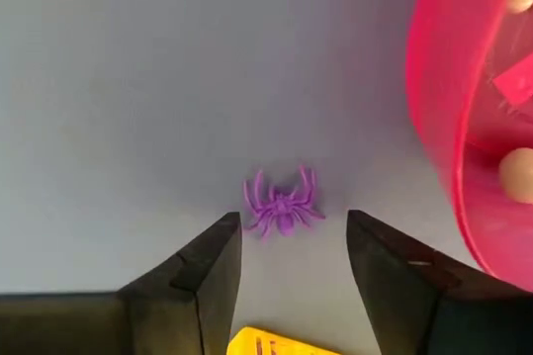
### In a selfie-style mirrored version of this photo, is the cream skull on the right side?
Options: no | yes
no

### Tap the purple spider trinket on its right side, camera view. Does the purple spider trinket end up closer or farther, relative to the cream skull?
Options: closer | farther
farther

### If this photo were cropped to just its right half, would most of the pink bowl at <500, 129> survive the crop?
Options: yes | no
yes

